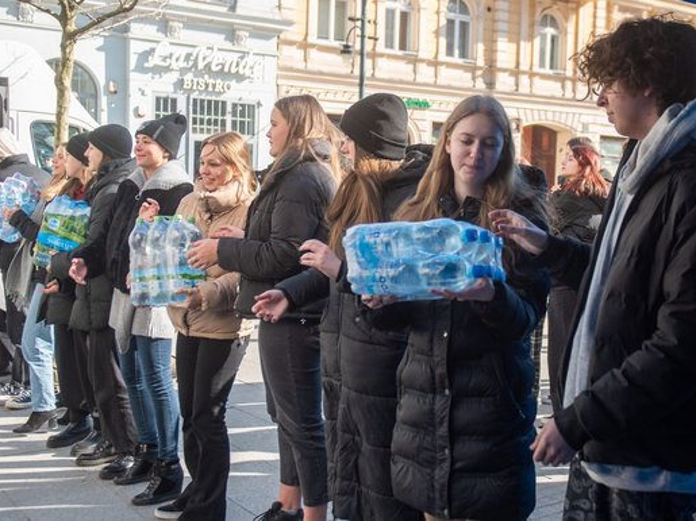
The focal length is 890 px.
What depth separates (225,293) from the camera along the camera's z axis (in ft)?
14.2

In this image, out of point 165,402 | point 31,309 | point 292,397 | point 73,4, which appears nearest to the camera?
point 292,397

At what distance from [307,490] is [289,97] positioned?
185 centimetres

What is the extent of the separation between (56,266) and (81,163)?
2.95 ft

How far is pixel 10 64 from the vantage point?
9562mm

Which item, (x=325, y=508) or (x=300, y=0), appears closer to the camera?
(x=325, y=508)

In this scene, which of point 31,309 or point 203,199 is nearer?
point 203,199

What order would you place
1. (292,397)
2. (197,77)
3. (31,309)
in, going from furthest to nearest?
1. (197,77)
2. (31,309)
3. (292,397)

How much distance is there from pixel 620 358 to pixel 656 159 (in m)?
0.52

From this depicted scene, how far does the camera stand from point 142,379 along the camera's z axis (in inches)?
198

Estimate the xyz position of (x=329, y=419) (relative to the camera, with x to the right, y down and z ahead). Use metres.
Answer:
(-0.08, 0.67, 3.77)

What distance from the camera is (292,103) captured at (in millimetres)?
4208

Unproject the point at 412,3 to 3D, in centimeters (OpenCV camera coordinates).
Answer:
(202, -803, 2784)

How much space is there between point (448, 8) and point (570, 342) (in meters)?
27.6

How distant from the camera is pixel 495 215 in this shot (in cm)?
269

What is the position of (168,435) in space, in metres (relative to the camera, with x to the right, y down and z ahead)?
(-1.00, 0.98, 4.94)

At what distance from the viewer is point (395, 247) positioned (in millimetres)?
2573

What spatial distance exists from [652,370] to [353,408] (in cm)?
124

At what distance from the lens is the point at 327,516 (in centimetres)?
469

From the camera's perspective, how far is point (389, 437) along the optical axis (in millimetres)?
3050

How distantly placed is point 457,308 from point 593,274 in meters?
0.47

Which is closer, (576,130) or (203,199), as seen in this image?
(203,199)

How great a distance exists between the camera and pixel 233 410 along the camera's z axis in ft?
23.0
